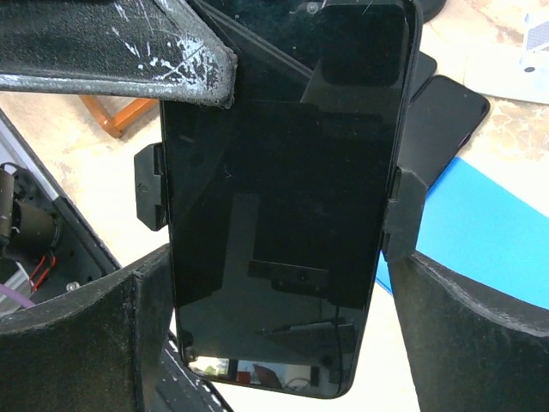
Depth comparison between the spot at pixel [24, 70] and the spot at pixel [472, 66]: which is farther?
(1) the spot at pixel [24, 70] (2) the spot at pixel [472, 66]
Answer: 2
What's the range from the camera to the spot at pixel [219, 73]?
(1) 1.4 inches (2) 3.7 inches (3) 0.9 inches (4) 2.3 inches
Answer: 2
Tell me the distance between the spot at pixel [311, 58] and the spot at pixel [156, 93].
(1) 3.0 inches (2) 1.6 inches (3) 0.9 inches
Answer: 2
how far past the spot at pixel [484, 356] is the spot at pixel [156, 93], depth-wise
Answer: 0.8 inches.
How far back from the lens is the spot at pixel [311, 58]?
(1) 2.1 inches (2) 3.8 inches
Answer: 2
